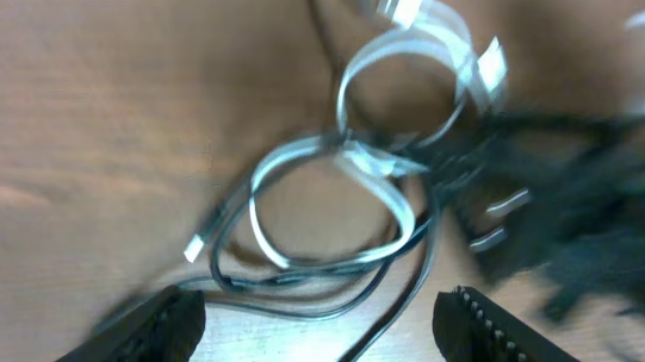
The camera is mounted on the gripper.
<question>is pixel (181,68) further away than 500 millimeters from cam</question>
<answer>Nope.</answer>
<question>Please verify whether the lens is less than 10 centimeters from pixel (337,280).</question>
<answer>Nope.</answer>
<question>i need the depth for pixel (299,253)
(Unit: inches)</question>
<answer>9.3 inches.</answer>
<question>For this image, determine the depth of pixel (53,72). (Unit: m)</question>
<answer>0.229 meters.</answer>
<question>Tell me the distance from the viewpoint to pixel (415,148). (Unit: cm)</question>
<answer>25.0 centimeters.</answer>
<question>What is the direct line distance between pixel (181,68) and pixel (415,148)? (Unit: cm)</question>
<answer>15.5 centimeters.</answer>
